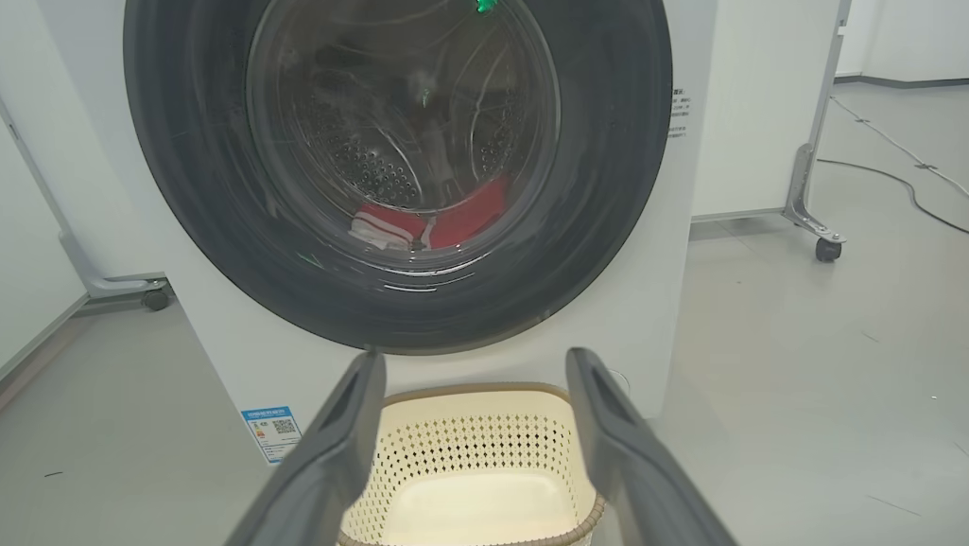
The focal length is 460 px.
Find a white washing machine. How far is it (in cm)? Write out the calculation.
Pixel: (398, 121)
Edges: (128, 189), (692, 189)
Span in pixels = 692 - 128 = 564 px
Physical span ≈ 58.7 cm
Depth = focal length * physical span / span in pixels = 460 * 58.7 / 564 = 47.9 cm
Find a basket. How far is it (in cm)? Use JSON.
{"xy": [470, 520], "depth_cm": 60.6}
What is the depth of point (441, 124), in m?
0.51
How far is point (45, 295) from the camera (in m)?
1.03
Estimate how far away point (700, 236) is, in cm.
127.5
